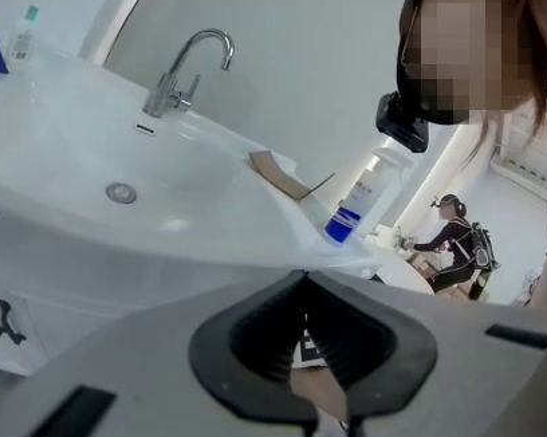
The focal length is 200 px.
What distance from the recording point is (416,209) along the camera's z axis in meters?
1.94

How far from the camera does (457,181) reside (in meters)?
2.14

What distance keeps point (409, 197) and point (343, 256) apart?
6.510 ft

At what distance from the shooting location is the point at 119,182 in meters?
0.42

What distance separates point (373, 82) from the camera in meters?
0.85

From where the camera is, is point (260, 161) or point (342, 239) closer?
point (342, 239)

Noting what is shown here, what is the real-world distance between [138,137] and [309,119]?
0.73 m

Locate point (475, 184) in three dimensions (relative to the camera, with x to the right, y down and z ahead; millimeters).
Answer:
(3409, -416, 2435)

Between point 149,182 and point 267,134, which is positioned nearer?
point 149,182

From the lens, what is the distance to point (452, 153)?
1621 millimetres

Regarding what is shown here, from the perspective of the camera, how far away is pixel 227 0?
0.44 m

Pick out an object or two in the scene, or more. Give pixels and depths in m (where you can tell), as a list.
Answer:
- blue label [341, 225]: 0.436 m
- counter [288, 231]
- curved chrome tap [160, 94]: 0.414 m

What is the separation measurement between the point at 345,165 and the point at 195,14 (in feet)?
3.59

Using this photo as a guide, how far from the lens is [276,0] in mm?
477

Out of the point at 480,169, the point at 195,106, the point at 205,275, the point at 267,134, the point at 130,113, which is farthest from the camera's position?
the point at 480,169

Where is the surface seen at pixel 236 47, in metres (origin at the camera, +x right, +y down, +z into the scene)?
(-0.154, -0.597, 0.565)

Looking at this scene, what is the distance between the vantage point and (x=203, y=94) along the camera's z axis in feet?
2.10

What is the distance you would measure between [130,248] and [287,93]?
32.63 inches
